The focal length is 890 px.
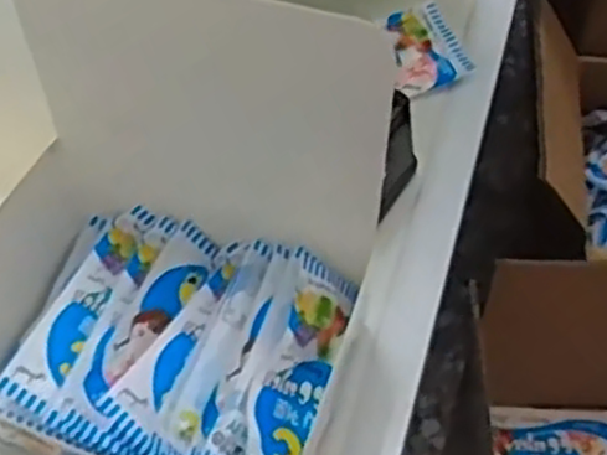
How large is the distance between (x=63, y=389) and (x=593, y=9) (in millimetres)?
813

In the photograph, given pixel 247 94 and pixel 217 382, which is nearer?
pixel 247 94

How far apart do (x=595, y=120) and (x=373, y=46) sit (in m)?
0.833

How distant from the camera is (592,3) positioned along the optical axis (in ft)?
3.211

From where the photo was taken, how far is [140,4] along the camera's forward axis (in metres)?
0.307

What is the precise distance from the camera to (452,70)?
0.519 m

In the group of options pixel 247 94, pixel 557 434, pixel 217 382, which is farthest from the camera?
pixel 557 434

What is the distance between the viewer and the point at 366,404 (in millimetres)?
421

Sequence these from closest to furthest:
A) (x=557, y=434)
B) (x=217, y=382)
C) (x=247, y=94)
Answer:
(x=247, y=94) → (x=217, y=382) → (x=557, y=434)

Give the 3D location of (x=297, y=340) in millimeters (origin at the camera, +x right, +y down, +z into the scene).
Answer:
(-2, 46, 371)

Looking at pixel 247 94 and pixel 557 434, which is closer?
pixel 247 94

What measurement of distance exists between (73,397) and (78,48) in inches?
5.47

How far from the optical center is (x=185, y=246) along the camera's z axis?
41.6cm

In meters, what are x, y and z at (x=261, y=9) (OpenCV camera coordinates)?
(-0.014, -0.072, 0.292)

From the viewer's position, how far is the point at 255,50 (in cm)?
30.5

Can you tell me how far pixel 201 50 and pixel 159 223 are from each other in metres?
0.123

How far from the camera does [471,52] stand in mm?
529

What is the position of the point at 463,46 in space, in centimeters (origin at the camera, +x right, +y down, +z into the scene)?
(9.7, -11.0, 53.3)

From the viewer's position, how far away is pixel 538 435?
0.831m

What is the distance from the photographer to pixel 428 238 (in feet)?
1.551

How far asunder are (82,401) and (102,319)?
3.9cm

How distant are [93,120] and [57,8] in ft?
0.185

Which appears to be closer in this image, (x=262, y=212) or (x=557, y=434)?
(x=262, y=212)
